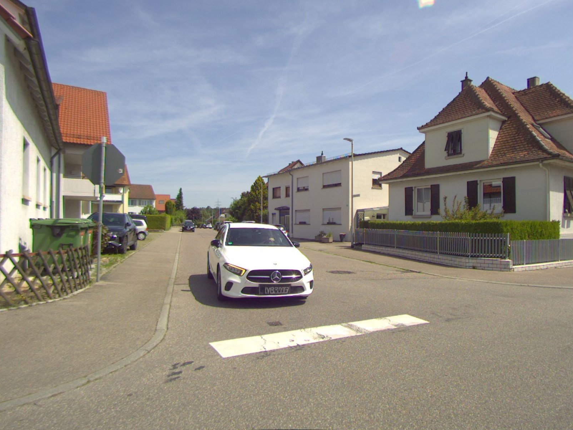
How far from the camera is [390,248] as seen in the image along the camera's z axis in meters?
17.0

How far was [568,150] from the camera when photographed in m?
17.8

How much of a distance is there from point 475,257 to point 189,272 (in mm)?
9695

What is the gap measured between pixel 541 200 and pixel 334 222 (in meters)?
15.0

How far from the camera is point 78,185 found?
24.1 meters

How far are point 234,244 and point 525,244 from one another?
11.2m

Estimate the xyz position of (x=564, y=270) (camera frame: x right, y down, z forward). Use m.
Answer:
(9.20, 1.78, 11.47)

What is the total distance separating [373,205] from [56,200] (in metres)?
22.2

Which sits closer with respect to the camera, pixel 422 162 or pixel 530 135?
pixel 530 135

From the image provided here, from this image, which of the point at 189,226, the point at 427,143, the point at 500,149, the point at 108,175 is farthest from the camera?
the point at 189,226

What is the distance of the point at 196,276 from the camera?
9105 mm

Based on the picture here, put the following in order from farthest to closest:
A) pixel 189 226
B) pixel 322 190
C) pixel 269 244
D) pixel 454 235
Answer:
pixel 189 226
pixel 322 190
pixel 454 235
pixel 269 244

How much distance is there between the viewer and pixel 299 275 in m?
6.37

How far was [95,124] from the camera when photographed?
1016 inches

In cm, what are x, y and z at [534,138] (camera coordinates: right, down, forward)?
(1154, -344, 1619)

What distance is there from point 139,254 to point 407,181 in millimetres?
15572

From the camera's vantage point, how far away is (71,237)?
335 inches

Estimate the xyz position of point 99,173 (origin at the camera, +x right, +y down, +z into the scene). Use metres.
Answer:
(-4.18, -0.88, 7.99)

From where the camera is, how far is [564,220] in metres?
16.5

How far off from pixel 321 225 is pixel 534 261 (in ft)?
59.8

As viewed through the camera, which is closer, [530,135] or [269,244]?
[269,244]

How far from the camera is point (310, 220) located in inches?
1227
